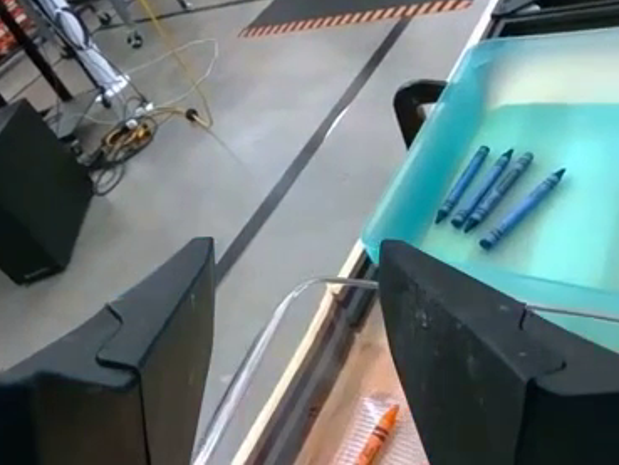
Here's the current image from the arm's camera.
**Question:** Which way should the wrist shift in the image, right or left, to go from hovering above the thin blue crayon near (x=504, y=160) to hovering above the orange crayon near (x=384, y=428)?
**Answer:** left

**Question:** Someone behind the camera is looking at the orange crayon near (x=384, y=428). Which way should they turn their head to see the thin blue crayon near (x=504, y=160), right or left?
**Answer:** right

**Question:** Which side of the frame, right or left, is free of the longer blue crayon near (x=463, y=182)?
**Answer:** left

**Question:** The longer blue crayon near (x=463, y=182) should sit in the middle of the final image. Adding canvas is not allowed, only trimming: which side, right or left?
**Answer:** left

